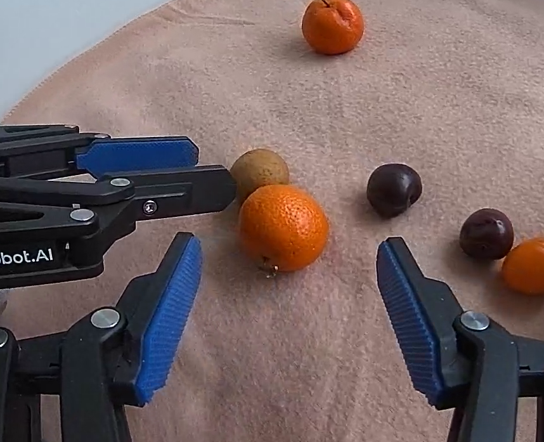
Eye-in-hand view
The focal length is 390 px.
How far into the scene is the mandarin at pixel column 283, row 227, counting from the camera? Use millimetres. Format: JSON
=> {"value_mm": 149}
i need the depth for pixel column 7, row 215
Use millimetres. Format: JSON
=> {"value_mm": 96}
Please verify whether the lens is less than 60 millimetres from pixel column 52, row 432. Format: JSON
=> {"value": false}
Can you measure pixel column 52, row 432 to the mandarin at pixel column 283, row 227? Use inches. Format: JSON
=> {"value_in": 5.8}
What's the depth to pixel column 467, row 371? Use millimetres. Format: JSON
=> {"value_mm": 68}
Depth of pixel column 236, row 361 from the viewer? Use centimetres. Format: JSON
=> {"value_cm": 15.4}
